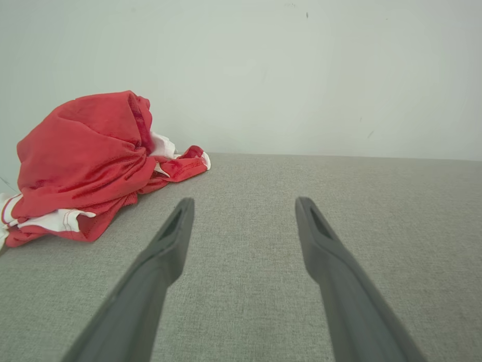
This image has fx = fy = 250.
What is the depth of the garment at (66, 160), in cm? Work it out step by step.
Physical size ≈ 13.7 cm
Endpoints: (42, 121), (107, 225)
Size in pixels = √((107 − 42)² + (225 − 121)²) = 123 px
Depth = focal length × physical size / size in pixels = 250 × 13.7 / 123 = 27.8 cm
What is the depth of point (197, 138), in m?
0.650
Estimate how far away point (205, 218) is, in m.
0.295
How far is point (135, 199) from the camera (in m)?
0.317
